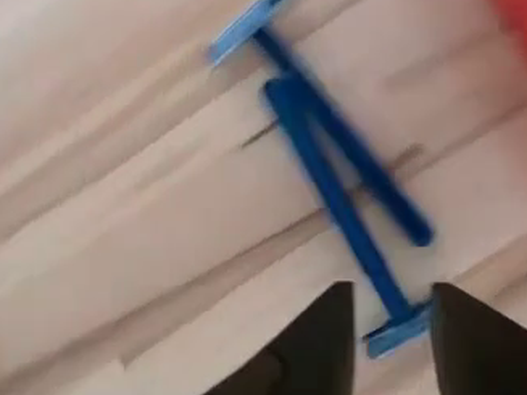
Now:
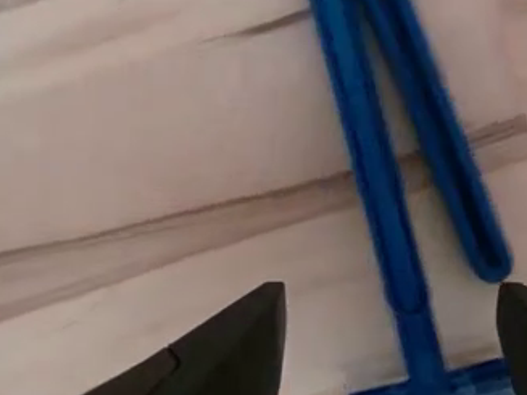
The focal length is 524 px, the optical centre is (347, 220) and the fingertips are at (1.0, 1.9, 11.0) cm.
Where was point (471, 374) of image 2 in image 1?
[424, 305]
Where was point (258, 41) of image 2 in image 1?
[253, 146]
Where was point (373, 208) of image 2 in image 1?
[342, 225]
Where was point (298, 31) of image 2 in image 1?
[274, 134]
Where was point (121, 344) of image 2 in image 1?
[222, 347]
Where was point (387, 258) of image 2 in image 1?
[357, 251]
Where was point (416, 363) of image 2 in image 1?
[392, 308]
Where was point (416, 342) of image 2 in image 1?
[388, 295]
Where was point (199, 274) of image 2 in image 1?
[255, 290]
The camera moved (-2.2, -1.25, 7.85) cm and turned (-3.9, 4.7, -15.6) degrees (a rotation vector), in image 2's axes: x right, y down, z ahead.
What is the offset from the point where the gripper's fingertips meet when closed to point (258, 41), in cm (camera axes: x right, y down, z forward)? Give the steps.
Match in image 1: (253, 146)
Lens distortion: small
With the camera's turn undone = (253, 146) rotated by (3.9, -4.7, 15.6) degrees = (236, 79)
Parallax in y = 79 - 41 = 38 px
Pixels from centre = 79 - 220 = -141 px
Depth = (focal length · move down - pixels from centre · move ahead) / parallax = (524 · (-1.25) - (-141) · 7.85) / 38 = (-655 - (-1106.85)) / 38 = 451.85 / 38 = 11.9 cm
Right of the camera = (x - centre x) · depth / focal length = (258 - 347) · 11.9 / 524 = -2.0 cm
Down from the camera = (y - centre y) · depth / focal length = (41 - 220) · 11.9 / 524 = -4.1 cm
From the fingertips = (right, down, depth) - fingertips = (-2.0, -4.1, 11.9) - (1.0, 1.9, 11.0) = (-3.0, -6.0, 0.9) cm
Between the fingers? no
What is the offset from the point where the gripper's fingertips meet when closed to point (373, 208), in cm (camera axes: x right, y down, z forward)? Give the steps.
Match in image 1: (342, 225)
Lens distortion: small
With the camera's turn undone = (342, 225) rotated by (3.9, -4.7, 15.6) degrees = (303, 182)
Parallax in x = 303 - 373 = -70 px
Pixels from centre = 303 - 347 = -44 px
Depth = (focal length · move right - pixels from centre · move ahead) / parallax = (524 · (-2.2) - (-44) · 7.85) / (-70) = (-1152.8 - (-345.4)) / (-70) = -807.4 / (-70) = 11.5 cm
Right of the camera = (x - centre x) · depth / focal length = (373 - 347) · 11.5 / 524 = 0.6 cm
Down from the camera = (y - centre y) · depth / focal length = (208 - 220) · 11.5 / 524 = -0.3 cm
From the fingertips = (right, down, depth) - fingertips = (0.6, -0.3, 11.5) - (1.0, 1.9, 11.0) = (-0.4, -2.2, 0.5) cm
Between the fingers? no
